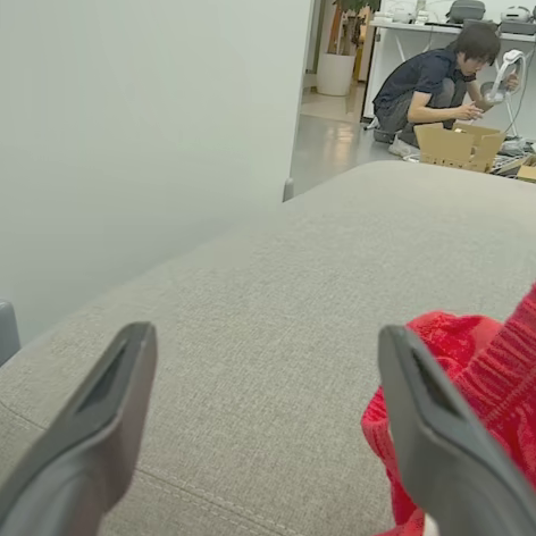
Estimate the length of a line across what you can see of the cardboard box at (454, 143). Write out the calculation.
Physical span ≈ 33.6 cm
Edge pixels: (418, 138), (498, 151)
Apparent span = sqrt((498 - 418)^2 + (151 - 138)^2) = 81 px
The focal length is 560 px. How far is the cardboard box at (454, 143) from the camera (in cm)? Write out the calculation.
Distance from the camera = focal length * physical span / apparent span = 560 * 33.6 / 81 = 232.3 cm
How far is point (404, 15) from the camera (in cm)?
322.8
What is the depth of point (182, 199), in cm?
102.2
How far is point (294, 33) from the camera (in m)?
1.24
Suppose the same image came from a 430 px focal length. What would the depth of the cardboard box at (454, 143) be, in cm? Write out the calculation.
Distance from the camera = focal length * physical span / apparent span = 430 * 33.6 / 81 = 178.4 cm
